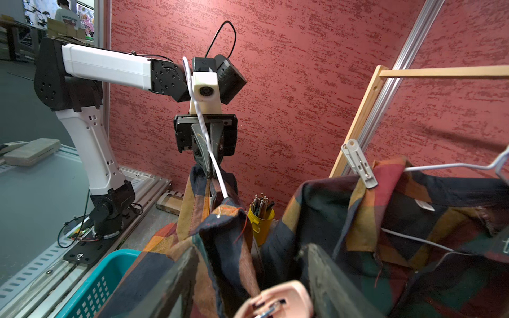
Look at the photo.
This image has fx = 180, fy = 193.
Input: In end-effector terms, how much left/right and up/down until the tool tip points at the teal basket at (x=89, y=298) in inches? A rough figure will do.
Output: Left 11in, then down 10in
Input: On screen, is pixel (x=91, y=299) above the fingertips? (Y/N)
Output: N
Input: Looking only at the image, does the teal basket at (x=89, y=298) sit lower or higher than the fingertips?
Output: Lower
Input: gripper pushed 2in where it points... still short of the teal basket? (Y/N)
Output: Y
